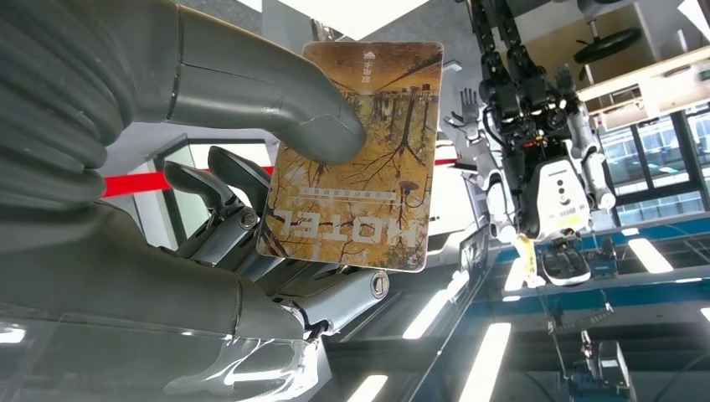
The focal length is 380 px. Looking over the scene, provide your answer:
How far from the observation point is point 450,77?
151.55 inches

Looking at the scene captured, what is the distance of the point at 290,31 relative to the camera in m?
1.495

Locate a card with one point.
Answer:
[378, 186]
